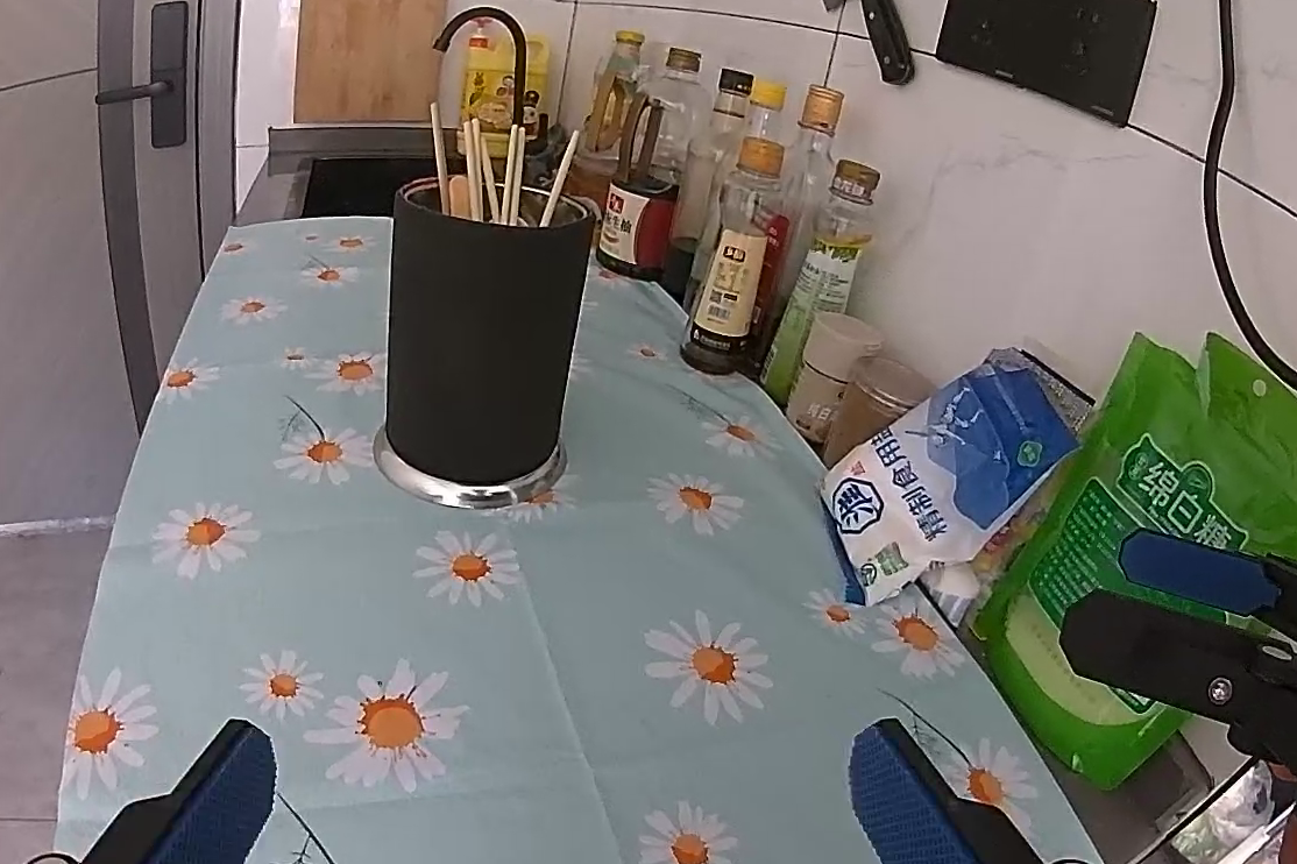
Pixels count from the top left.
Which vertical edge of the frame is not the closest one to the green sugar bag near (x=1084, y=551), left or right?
left

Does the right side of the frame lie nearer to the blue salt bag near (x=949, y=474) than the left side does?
yes

